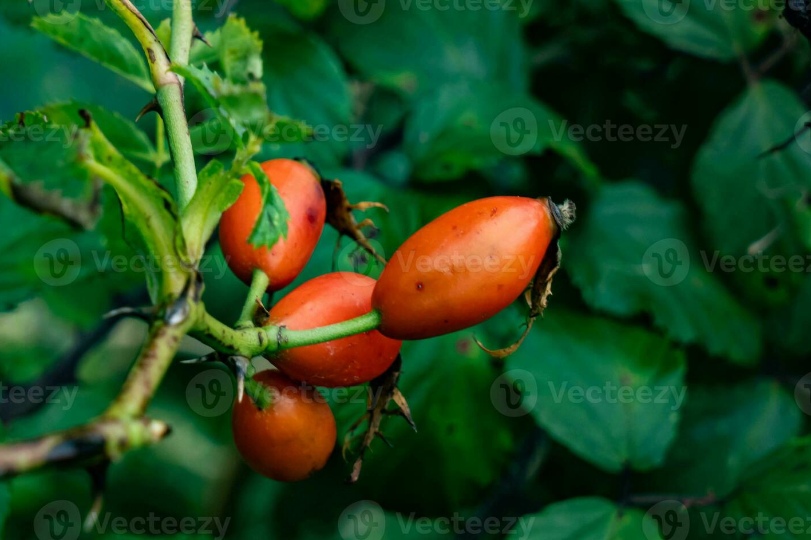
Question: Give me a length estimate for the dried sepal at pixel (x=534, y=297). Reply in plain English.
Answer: Along its longest axis, the dried sepal at pixel (x=534, y=297) measures 1.7 centimeters.

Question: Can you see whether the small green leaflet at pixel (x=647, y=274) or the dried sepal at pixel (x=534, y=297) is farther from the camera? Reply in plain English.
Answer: Between the small green leaflet at pixel (x=647, y=274) and the dried sepal at pixel (x=534, y=297), the one lying at greater depth is the small green leaflet.

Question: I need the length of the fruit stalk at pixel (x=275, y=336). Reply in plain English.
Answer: The span of the fruit stalk at pixel (x=275, y=336) along its longest direction is 1.8 centimeters.

